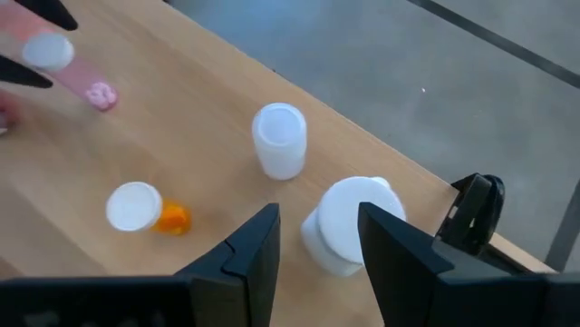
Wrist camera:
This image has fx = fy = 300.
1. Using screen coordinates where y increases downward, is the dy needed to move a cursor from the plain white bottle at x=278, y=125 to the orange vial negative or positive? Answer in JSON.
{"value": "positive"}
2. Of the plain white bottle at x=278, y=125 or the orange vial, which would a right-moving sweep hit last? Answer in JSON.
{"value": "the plain white bottle"}
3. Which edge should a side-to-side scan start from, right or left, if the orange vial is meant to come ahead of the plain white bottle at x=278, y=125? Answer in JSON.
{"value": "left"}
